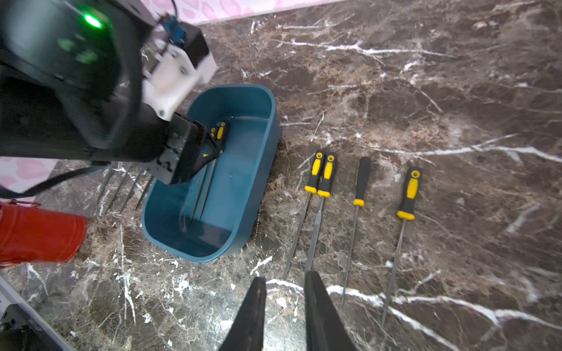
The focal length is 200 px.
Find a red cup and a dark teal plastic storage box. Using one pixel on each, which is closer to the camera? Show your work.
Red cup: at (47, 234), depth ≈ 35.6 cm
Dark teal plastic storage box: at (215, 235), depth ≈ 30.5 cm
Comparison: 30.5 < 35.6
Closer: dark teal plastic storage box
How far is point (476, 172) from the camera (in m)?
0.232
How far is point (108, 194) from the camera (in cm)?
42.5
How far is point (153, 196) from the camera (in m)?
0.297
